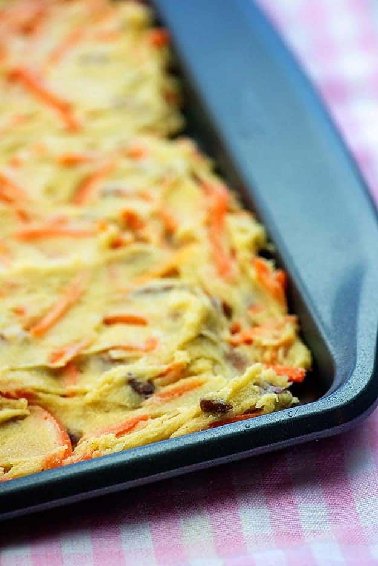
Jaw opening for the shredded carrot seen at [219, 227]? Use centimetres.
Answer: 0.4
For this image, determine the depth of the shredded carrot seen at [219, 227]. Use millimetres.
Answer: 301
